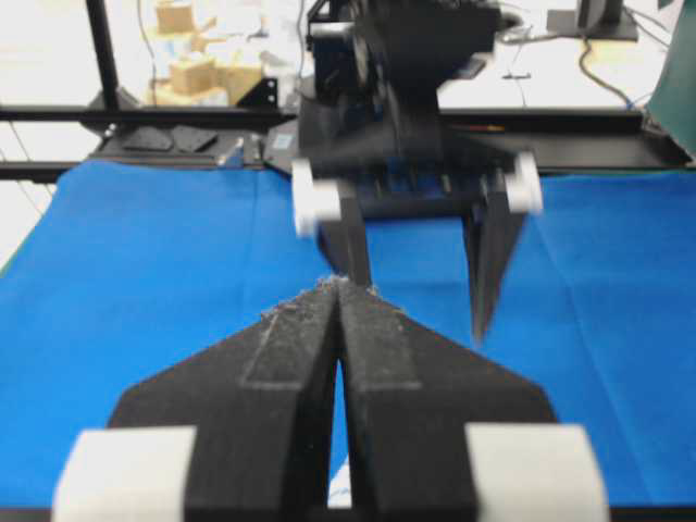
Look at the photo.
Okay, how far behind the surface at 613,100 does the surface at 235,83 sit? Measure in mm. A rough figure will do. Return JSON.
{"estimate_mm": 1616}
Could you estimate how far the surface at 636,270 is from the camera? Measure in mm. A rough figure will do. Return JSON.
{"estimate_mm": 648}
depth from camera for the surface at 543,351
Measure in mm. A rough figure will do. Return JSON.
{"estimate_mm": 555}
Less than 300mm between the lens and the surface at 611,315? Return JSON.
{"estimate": false}
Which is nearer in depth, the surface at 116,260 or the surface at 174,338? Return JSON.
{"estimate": "surface at 174,338"}
